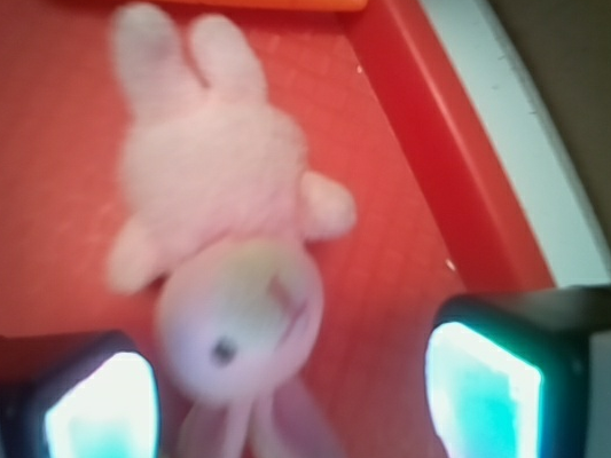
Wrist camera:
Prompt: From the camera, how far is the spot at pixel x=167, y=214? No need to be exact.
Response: I'd say 8cm.

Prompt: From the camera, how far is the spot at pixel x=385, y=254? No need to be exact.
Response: I'd say 12cm.

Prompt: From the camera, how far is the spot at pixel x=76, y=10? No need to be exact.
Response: I'd say 10cm.

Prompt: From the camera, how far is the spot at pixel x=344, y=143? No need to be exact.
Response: I'd say 12cm.

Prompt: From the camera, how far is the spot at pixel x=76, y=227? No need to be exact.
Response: I'd say 10cm.

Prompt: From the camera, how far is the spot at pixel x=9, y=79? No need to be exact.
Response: I'd say 10cm.

